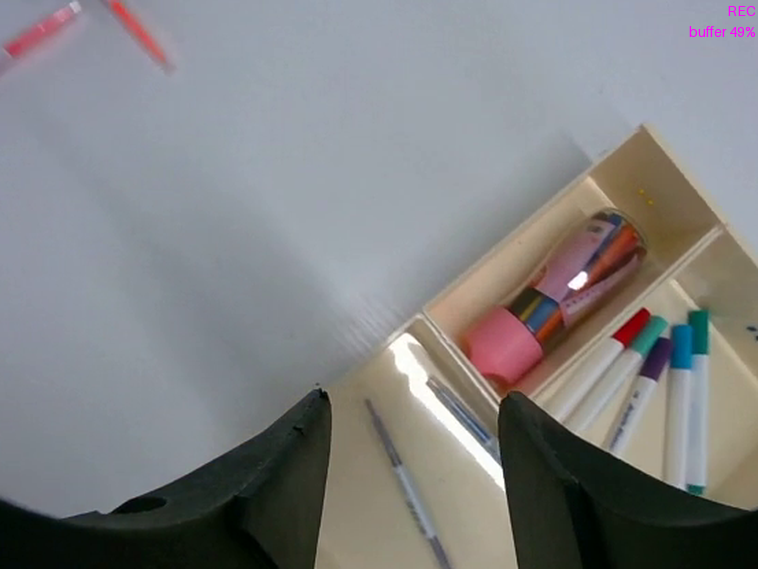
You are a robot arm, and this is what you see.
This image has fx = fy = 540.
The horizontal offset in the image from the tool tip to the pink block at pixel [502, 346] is 1.9 in to the right.
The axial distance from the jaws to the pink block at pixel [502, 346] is 4.4 in.
